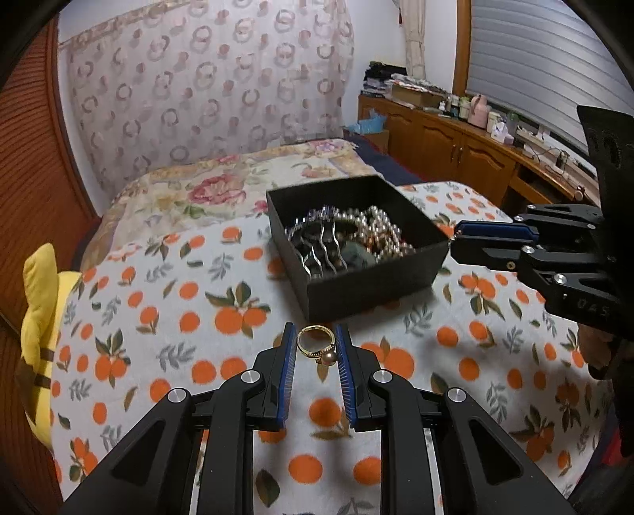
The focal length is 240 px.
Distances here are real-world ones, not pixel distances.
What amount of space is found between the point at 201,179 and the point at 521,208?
1799mm

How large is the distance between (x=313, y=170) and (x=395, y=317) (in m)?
0.98

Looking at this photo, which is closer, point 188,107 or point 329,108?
point 188,107

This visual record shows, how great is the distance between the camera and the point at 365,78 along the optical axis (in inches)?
66.11

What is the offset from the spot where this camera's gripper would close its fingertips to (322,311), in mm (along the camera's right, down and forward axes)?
(4, -4, 45)

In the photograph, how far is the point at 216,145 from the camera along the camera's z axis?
5.429ft

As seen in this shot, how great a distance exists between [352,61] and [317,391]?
7.685 feet

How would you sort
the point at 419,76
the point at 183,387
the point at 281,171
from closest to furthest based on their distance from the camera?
the point at 183,387, the point at 281,171, the point at 419,76

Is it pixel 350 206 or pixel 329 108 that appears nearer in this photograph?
pixel 350 206

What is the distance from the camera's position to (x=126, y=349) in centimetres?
16.2

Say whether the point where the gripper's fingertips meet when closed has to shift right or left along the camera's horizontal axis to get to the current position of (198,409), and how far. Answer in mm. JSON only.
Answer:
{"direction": "left", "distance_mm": 40}

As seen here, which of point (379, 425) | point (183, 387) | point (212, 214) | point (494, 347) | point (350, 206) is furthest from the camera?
point (212, 214)

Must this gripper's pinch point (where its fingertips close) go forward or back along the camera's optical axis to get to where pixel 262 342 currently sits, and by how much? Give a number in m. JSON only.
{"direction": "forward", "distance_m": 0.049}

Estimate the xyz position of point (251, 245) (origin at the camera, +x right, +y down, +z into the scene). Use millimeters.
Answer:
(-70, -26, 256)

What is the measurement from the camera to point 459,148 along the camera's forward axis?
3.813 feet

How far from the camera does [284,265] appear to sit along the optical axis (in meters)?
0.23

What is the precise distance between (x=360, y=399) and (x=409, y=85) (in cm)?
187.2

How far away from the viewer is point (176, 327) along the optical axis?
18.4 centimetres

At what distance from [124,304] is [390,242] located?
0.934ft

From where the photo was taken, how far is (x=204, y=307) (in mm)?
200

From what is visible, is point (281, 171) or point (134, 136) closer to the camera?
point (281, 171)

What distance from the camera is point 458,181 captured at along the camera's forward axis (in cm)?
126.0

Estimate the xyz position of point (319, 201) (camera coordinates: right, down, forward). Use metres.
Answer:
(0.003, -0.073, 0.254)

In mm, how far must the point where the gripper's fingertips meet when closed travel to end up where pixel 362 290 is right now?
59

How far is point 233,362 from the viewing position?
16.7 centimetres

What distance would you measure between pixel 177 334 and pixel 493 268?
9.26 inches

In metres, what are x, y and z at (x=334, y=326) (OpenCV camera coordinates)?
(0.014, 0.045, 0.191)
